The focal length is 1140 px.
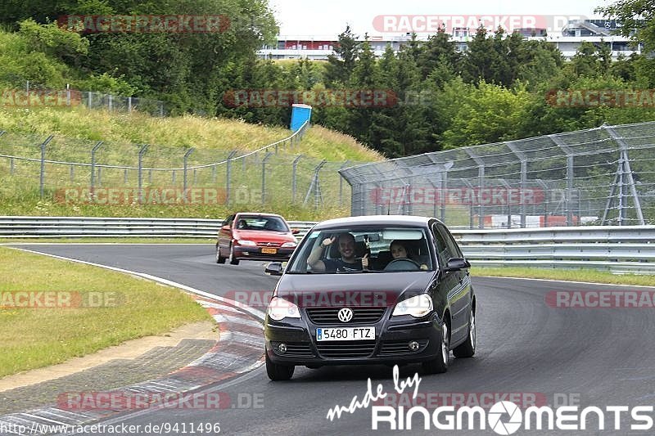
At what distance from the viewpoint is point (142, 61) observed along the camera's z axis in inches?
2790

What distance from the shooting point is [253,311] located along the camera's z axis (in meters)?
16.0

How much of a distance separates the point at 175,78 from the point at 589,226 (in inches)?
2127

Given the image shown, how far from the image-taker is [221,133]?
219ft

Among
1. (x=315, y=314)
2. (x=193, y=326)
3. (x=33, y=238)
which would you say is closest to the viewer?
(x=315, y=314)

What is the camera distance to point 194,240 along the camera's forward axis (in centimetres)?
4525

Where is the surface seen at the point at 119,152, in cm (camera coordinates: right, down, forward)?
(-939, -296, 5175)

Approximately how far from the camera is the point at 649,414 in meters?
7.43

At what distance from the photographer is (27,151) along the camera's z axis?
4828cm

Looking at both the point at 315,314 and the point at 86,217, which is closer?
the point at 315,314

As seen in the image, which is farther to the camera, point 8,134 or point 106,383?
point 8,134

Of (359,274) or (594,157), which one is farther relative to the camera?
(594,157)

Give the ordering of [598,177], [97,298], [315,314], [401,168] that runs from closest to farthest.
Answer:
[315,314], [97,298], [598,177], [401,168]

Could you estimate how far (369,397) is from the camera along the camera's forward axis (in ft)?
28.5

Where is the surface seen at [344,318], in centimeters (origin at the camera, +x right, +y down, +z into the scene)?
(14, 85, 962)

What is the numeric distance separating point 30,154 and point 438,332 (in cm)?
4093

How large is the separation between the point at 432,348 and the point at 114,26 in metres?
62.2

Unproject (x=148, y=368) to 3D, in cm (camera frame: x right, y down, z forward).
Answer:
(-169, 143, 1084)

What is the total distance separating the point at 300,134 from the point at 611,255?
5174 centimetres

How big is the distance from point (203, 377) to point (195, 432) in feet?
9.03

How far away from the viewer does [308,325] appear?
9703mm

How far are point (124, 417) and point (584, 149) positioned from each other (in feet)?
54.9

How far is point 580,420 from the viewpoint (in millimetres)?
7309
